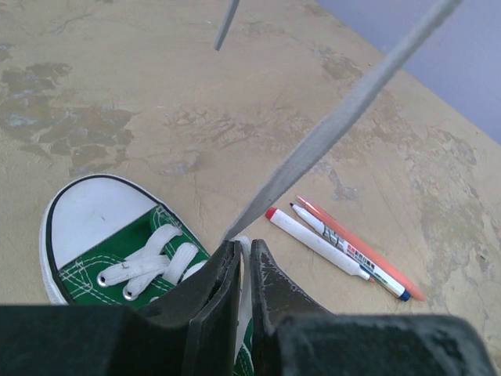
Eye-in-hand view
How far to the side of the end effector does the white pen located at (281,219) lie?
24 millimeters to the right
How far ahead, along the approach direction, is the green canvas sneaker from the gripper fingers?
27 millimeters
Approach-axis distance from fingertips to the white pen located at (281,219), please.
98 millimeters
